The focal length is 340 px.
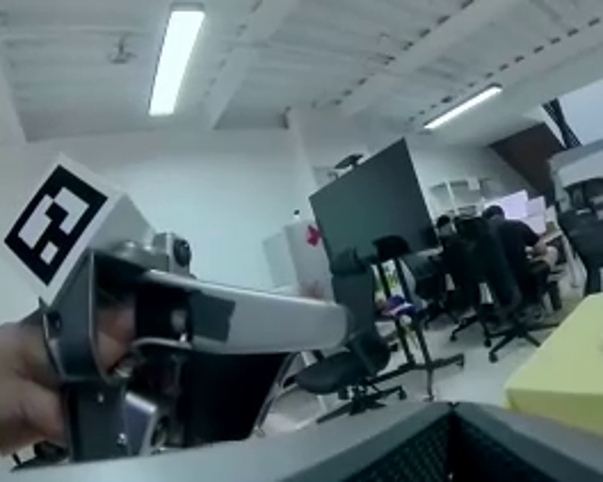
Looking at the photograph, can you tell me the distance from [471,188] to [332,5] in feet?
11.560

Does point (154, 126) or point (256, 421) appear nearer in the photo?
point (256, 421)

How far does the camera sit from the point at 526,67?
3.272 m

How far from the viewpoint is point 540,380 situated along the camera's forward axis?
54.3 cm

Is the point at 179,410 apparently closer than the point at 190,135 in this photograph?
Yes

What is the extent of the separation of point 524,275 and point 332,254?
157.3 cm

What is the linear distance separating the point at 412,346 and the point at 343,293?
1.283 meters

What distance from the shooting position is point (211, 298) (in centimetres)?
18.0

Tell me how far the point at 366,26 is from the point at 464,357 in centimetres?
295.0

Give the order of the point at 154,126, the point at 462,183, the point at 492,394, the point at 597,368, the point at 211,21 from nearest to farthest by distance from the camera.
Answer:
the point at 597,368 < the point at 492,394 < the point at 211,21 < the point at 154,126 < the point at 462,183

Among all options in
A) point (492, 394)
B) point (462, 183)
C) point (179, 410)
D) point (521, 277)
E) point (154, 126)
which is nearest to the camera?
point (179, 410)

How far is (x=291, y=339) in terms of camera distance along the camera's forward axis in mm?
182

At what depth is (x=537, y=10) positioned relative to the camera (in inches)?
92.29

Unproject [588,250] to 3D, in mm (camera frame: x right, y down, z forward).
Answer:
(1520, 62, 1421)

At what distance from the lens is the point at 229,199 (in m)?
3.662

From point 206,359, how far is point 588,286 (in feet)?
6.987

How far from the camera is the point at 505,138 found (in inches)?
186.81

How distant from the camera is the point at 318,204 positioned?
2.931 metres

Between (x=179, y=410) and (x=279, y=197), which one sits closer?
(x=179, y=410)

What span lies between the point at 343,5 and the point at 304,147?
1705mm

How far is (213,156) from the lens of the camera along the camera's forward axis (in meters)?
3.705

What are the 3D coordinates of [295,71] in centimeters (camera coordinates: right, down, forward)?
(-14.0, -162.0, 330.6)

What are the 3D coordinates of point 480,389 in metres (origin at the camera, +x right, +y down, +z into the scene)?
(1.074, 0.994, 1.914)
